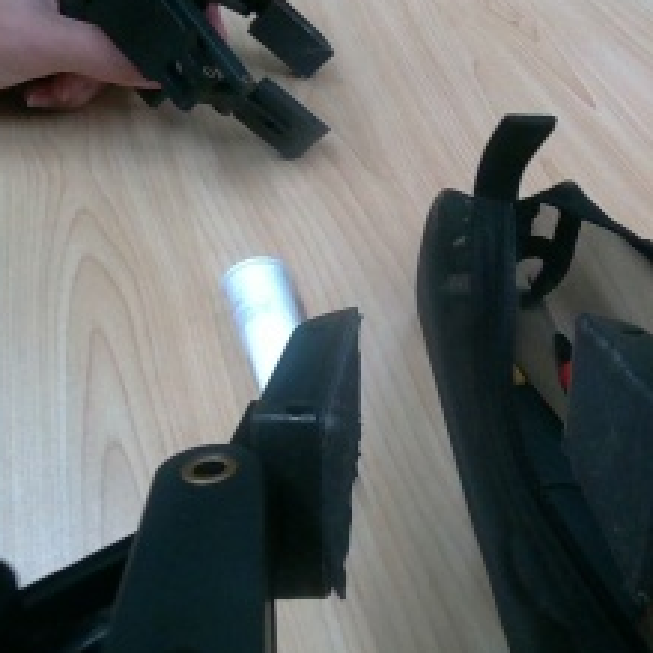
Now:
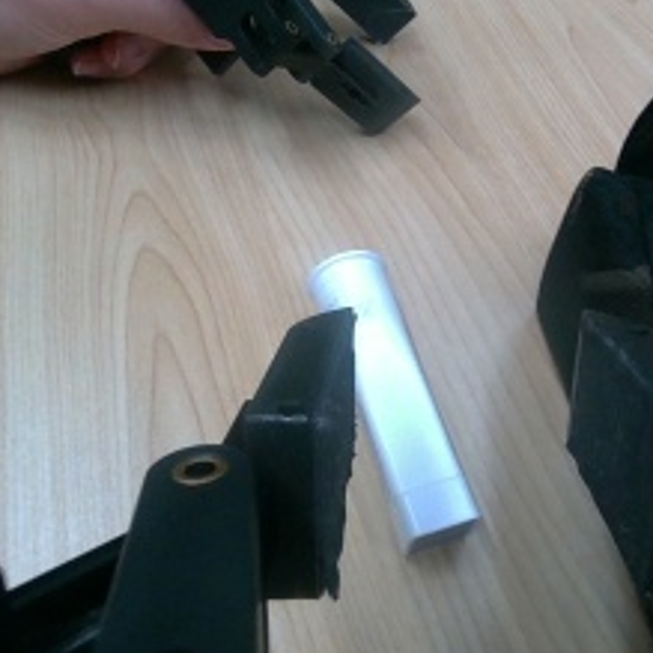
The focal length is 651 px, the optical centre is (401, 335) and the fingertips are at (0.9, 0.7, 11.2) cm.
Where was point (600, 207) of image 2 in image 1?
[451, 223]
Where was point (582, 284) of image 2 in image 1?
[436, 284]
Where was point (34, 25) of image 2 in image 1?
out of view
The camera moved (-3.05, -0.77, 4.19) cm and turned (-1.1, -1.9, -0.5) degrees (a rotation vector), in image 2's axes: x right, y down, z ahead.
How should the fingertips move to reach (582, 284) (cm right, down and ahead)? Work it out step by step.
In image 1: (436, 284)
Lens distortion: small
Corrected for the turn = (436, 284) rotated by (1.1, 1.9, 0.5) degrees = (458, 272)
Shift in x = 458 - 582 = -124 px
Pixels from centre = 458 - 401 = 57 px
Depth = (focal length × move right - pixels from centre × move ahead) / shift = (651 × (-3.05) - 57 × 4.19) / (-124) = (-1985.55 - 238.83) / (-124) = -2224.38 / (-124) = 17.9 cm
Right of the camera = (x - centre x) × depth / focal length = (582 - 401) × 17.9 / 651 = 5.0 cm
Down from the camera = (y - centre y) × depth / focal length = (284 - 335) × 17.9 / 651 = -1.4 cm
Offset = (right, down, depth) - fingertips = (5.0, -1.4, 17.9) - (0.9, 0.7, 11.2) = (4.1, -2.1, 6.7) cm
Between the fingers? no
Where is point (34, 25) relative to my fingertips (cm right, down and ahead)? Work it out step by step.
In image 1: out of view, so can't triangulate
Depth by eye ≈ 23.2 cm
Right of the camera ≈ -13.2 cm
Down from the camera ≈ -11.2 cm
Offset = (right, down, depth) - fingertips = (-13.2, -11.2, 23.2) - (0.9, 0.7, 11.2) = (-14.1, -11.9, 12.0) cm
Between the fingers? no
